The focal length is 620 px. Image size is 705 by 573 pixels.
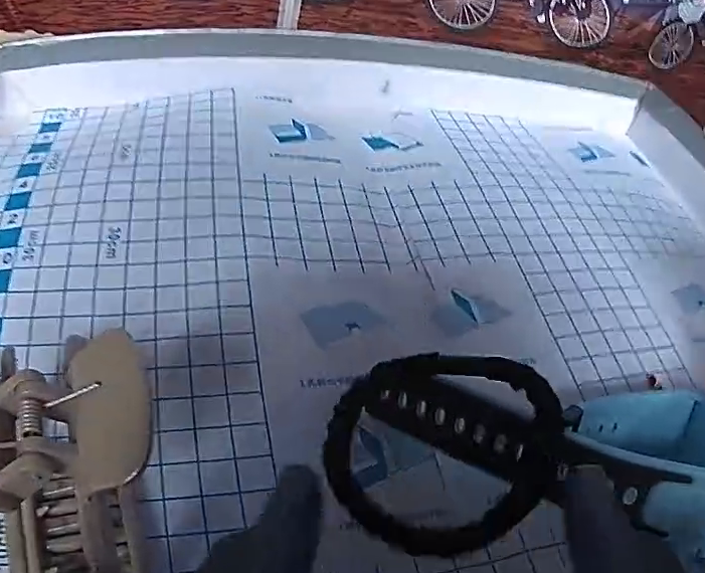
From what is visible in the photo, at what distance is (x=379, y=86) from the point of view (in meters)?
0.281

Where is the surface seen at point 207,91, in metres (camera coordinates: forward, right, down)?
(0.262, -0.066, -0.086)

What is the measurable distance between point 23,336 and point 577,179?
237 mm

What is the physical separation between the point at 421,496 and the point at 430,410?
22 mm

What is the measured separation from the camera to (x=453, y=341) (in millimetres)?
191

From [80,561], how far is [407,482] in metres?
0.085

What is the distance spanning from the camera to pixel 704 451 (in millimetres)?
137

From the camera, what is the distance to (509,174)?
0.858 feet

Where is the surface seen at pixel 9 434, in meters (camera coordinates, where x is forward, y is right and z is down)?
(0.104, -0.067, 0.027)

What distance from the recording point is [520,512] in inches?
5.33

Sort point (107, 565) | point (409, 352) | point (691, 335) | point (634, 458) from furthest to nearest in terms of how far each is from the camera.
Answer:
point (691, 335) > point (409, 352) > point (634, 458) > point (107, 565)

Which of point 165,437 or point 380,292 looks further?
point 380,292

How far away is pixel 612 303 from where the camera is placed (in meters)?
0.215

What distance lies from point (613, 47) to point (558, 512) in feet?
2.833

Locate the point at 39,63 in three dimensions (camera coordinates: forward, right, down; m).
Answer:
(0.235, -0.140, -0.098)

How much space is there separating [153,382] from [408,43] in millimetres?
197

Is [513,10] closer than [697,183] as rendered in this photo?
No

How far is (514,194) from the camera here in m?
0.251

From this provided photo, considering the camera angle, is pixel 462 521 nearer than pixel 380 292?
Yes

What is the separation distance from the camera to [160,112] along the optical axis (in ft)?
0.817

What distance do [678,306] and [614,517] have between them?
0.528ft

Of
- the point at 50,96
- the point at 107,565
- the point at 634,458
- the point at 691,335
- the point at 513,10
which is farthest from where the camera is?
the point at 513,10

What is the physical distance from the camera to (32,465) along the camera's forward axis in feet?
0.324
